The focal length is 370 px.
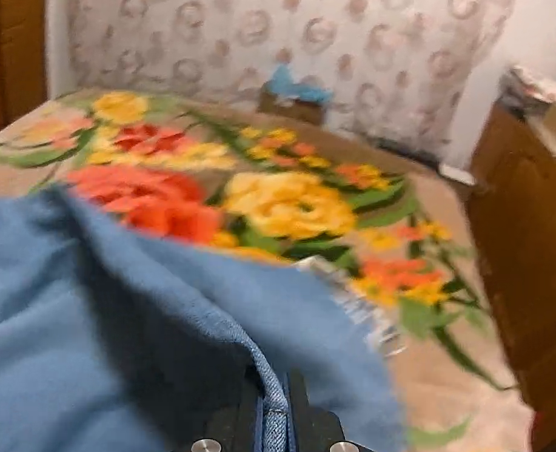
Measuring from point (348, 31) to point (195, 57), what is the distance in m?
0.755

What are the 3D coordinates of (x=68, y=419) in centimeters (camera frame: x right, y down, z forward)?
(-10.0, 8.8, 13.9)

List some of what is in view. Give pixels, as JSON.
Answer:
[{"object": "hem", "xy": [275, 417]}]

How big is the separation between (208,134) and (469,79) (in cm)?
135.9

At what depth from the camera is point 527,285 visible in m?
1.145

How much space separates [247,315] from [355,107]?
5.743 ft

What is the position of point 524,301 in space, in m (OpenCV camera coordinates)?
(0.906, 0.244, 1.132)

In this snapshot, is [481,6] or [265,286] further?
[481,6]

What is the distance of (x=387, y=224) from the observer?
86.0 centimetres

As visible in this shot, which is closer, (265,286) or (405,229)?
(265,286)

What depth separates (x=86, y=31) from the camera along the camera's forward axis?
165.3cm

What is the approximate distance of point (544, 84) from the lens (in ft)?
4.241

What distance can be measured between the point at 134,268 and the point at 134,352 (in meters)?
0.046

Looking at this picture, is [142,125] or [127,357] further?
[142,125]

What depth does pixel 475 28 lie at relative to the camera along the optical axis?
1406 mm

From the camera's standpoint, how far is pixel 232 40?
5.490ft

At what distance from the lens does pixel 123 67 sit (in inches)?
70.10

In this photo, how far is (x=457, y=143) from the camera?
1795mm
